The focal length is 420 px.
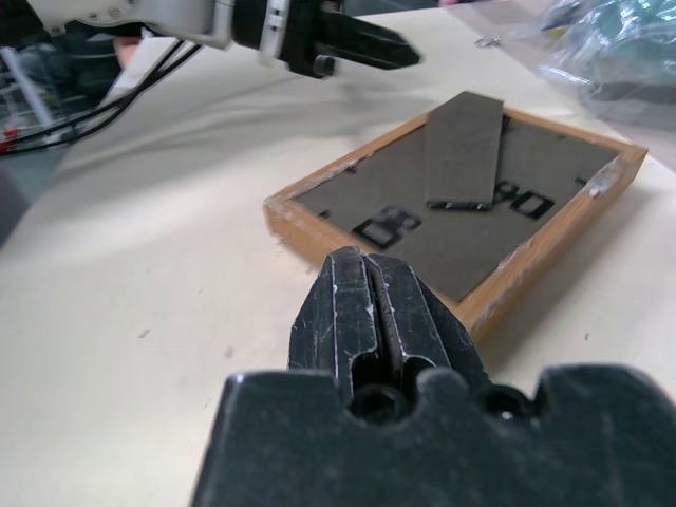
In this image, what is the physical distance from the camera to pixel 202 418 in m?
0.148

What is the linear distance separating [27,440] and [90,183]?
0.186 metres

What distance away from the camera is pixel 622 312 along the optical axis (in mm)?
174

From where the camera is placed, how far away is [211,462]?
4.4 centimetres

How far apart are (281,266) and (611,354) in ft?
0.474

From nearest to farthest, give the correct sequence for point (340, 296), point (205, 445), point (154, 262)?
point (340, 296)
point (205, 445)
point (154, 262)

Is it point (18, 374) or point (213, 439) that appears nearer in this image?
point (213, 439)

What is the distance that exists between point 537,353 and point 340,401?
0.136 meters

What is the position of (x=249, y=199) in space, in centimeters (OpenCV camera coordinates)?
(-5.0, -3.3, 25.2)

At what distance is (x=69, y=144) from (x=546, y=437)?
1.239 feet

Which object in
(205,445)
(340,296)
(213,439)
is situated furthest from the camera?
(205,445)

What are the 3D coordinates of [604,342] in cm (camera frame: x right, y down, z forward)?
(10.7, 3.5, 16.2)

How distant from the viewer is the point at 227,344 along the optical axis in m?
0.173

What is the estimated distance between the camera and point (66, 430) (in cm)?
14.8

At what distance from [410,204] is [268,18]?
15.5 cm

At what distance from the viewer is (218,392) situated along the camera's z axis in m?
0.156

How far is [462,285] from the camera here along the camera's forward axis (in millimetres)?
145

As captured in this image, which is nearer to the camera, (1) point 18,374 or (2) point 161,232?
(1) point 18,374

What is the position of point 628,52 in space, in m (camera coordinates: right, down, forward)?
(0.185, -0.125, 0.257)

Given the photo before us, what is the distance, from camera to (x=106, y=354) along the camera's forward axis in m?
0.172

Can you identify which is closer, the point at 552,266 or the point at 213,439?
the point at 213,439

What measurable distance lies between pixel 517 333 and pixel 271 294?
10.7 cm

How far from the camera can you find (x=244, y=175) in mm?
272
